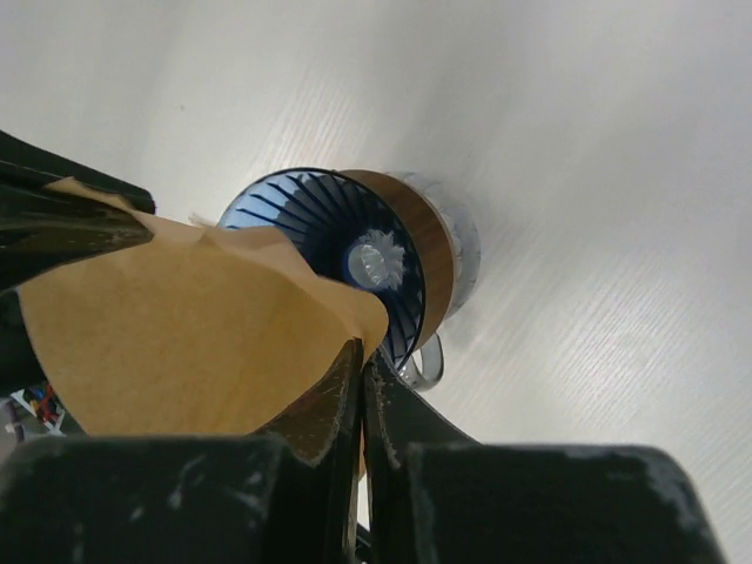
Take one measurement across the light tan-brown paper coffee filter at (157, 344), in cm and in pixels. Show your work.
Real size ≈ 9.2 cm
Edge pixels: (65, 405), (298, 253)
Size in the image = √((298 - 65)² + (405 - 253)²) = 278 px
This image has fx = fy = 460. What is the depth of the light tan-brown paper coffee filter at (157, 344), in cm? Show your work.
Distance from the camera = focal length · real size / size in the image = 460 · 9.2 / 278 = 15.2 cm
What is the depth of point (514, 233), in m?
0.305
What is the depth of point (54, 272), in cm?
14.4
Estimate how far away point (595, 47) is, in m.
0.270
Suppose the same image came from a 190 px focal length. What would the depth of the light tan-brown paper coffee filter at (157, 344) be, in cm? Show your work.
Distance from the camera = focal length · real size / size in the image = 190 · 9.2 / 278 = 6.3 cm
